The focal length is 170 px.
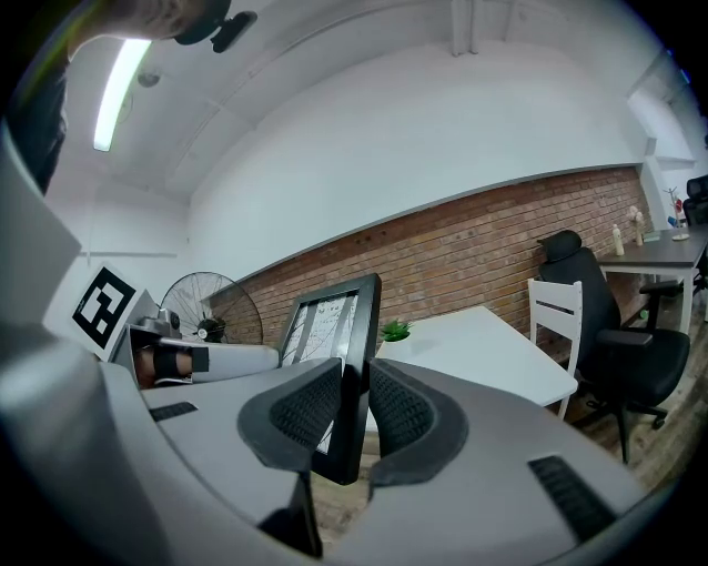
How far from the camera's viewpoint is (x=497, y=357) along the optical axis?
405 mm

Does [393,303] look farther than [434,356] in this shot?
Yes

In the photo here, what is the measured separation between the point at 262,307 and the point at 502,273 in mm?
2017

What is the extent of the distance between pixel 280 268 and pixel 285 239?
0.328 meters

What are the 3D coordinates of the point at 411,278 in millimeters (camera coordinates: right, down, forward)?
(372, -32, 1065)

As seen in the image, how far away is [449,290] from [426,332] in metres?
0.348

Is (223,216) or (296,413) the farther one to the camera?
(223,216)

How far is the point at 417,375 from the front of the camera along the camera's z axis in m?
0.083

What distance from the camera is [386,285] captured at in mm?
1126

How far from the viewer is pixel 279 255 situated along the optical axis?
127.4 cm

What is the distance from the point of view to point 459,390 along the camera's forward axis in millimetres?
62

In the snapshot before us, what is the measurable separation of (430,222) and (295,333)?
1.094 metres

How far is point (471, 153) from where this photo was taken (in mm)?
740

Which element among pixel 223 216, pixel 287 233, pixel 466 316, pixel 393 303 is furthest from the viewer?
pixel 223 216

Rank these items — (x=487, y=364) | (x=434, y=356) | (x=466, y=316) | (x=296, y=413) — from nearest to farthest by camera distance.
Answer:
1. (x=296, y=413)
2. (x=487, y=364)
3. (x=434, y=356)
4. (x=466, y=316)

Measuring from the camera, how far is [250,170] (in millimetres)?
1352

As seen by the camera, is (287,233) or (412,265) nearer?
(412,265)

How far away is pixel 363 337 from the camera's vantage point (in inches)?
4.67

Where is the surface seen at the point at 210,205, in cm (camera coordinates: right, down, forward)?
(-184.8, -97.8, 166.0)

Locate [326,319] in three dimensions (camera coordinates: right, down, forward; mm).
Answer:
(-23, 31, 141)

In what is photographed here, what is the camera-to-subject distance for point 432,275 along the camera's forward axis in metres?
1.015

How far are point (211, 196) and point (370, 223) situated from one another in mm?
2173

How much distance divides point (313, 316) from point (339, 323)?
1.17 inches
